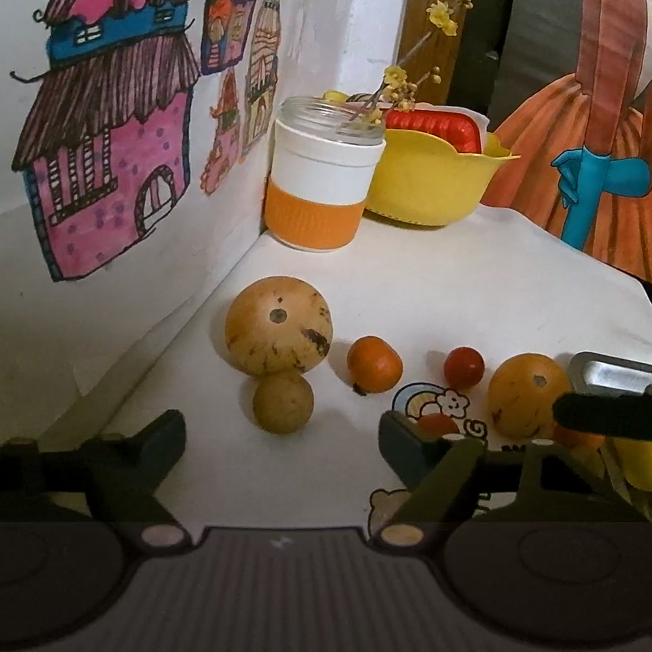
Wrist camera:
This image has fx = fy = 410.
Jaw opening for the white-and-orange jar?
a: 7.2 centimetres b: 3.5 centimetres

a

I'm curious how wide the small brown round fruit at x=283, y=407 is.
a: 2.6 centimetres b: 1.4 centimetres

a

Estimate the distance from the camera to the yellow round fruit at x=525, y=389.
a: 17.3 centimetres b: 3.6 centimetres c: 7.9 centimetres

a

